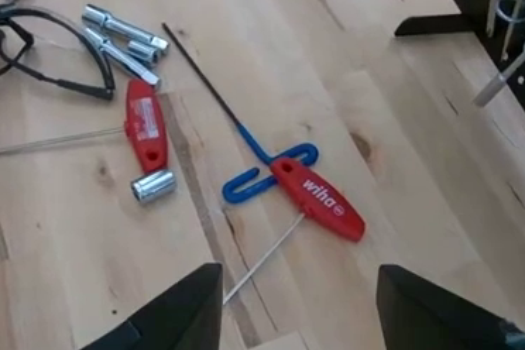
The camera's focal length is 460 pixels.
Q1. The red T-handle hex key at pixel [316, 201]: how far in front of the fingers, along the direction the hand points (metres)?
A1. The red T-handle hex key at pixel [316, 201]: 0.185 metres.

Q2. Left or right: where is the red T-handle hex key at pixel [316, 201] relative to the jaws?
A2. Pretty sure it's right.

